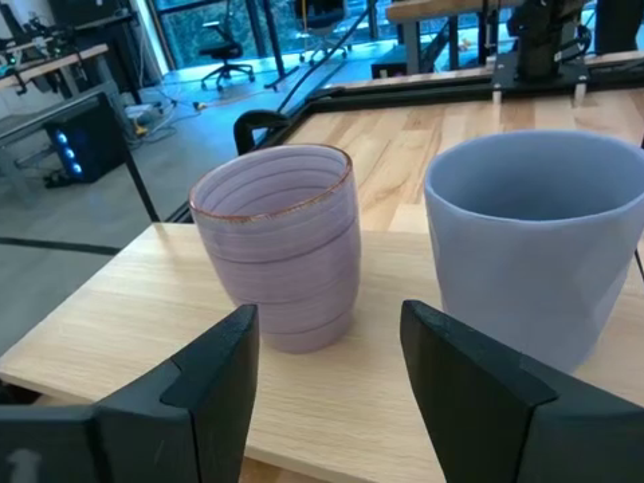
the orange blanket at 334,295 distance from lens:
orange blanket not visible
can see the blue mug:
Y
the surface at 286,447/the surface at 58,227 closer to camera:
the surface at 286,447
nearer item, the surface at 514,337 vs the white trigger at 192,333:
white trigger not visible
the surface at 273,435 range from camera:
223 mm
